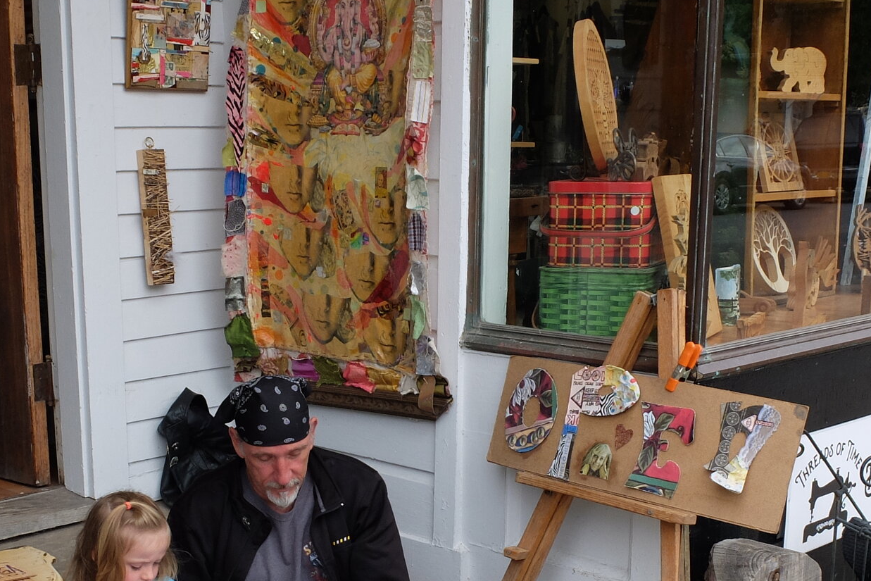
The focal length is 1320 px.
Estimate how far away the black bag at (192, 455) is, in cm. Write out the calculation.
Opposite edges: (159, 498), (233, 446)
Actual size ≈ 28.5 cm
Apparent size = √((233 − 159)² + (498 − 446)²) = 90 px
Distance = focal length × actual size ÷ apparent size = 1320 × 28.5 ÷ 90 = 418.0 cm
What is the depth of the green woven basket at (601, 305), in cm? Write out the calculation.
Opposite edges: (539, 282), (665, 280)
Actual size ≈ 34.7 cm
Apparent size = √((665 − 539)² + (282 − 280)²) = 126 px
Distance = focal length × actual size ÷ apparent size = 1320 × 34.7 ÷ 126 = 363.5 cm
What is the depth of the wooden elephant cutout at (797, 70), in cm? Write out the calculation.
Opposite edges: (769, 65), (827, 65)
Actual size ≈ 17.6 cm
Apparent size = 827 − 769 = 58 px
Distance = focal length × actual size ÷ apparent size = 1320 × 17.6 ÷ 58 = 400.6 cm
